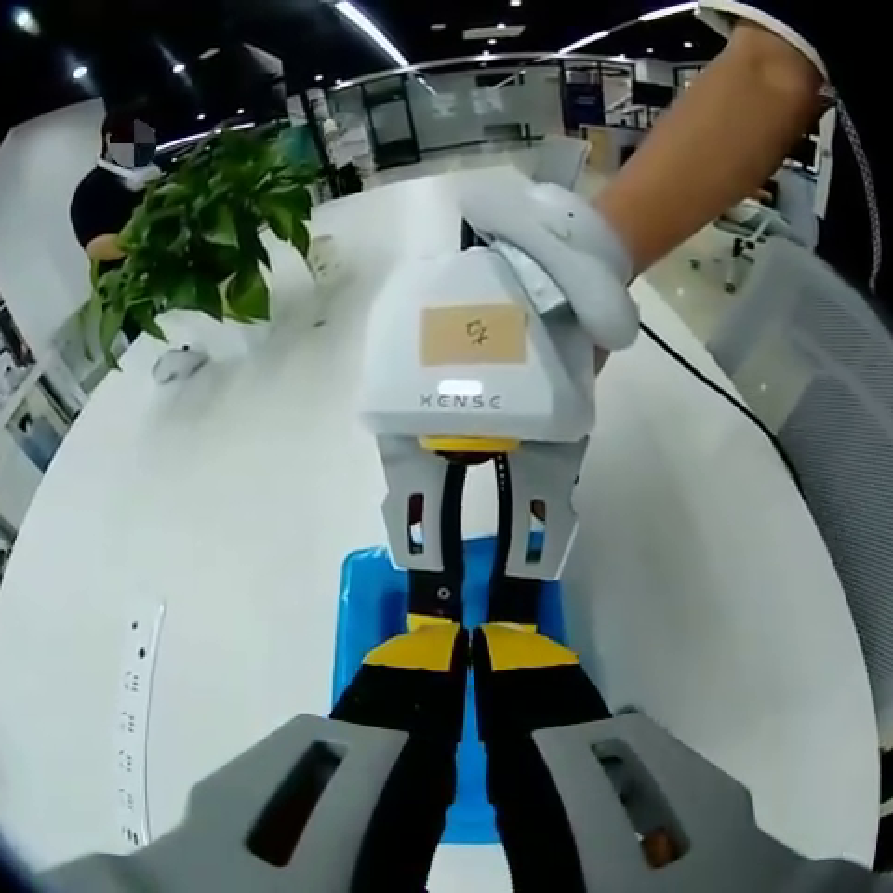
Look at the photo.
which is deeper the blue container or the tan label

the blue container

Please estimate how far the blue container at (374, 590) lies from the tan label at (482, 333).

around 20 centimetres

